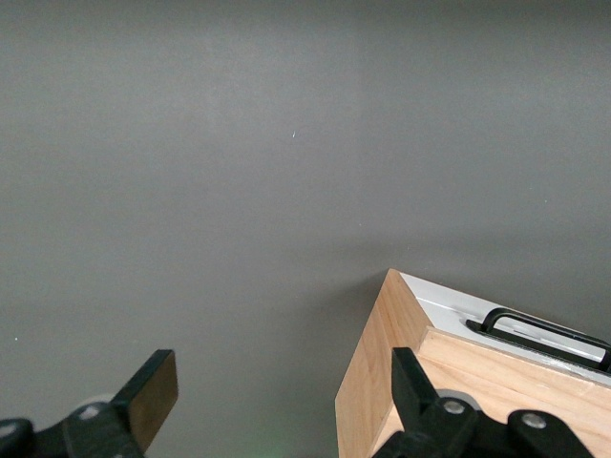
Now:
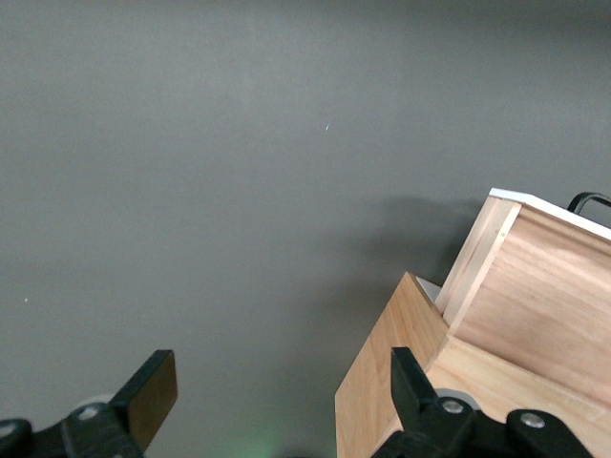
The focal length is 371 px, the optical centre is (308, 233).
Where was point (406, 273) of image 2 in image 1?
[389, 270]
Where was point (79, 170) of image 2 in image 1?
[56, 203]
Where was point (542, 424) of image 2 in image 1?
on the gripper
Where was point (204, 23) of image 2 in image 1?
[162, 47]
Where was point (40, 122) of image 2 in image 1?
[13, 161]
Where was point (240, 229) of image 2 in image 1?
[220, 244]
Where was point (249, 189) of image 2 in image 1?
[225, 204]
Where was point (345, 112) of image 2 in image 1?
[309, 118]
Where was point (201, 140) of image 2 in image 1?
[173, 161]
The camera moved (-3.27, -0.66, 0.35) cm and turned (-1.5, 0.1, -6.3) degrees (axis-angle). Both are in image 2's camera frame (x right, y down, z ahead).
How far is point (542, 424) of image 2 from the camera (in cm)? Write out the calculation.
In image 1: it moves with the camera, so can't triangulate
Depth ≈ 9.4 cm
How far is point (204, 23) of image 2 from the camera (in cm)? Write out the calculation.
In image 1: (162, 47)
Lens distortion: small
Without the rotation = (162, 47) rotated by (1.5, -0.1, 6.3) degrees = (181, 19)
Disparity in x = 181 - 204 = -23 px
Pixels from centre = 181 - 308 = -127 px
Depth = (focal length * move right - pixels from centre * move ahead) / disparity = (371 * (-3.27) - (-127) * 0.35) / (-23) = (-1213.17 - (-44.45)) / (-23) = -1168.72 / (-23) = 50.8 cm
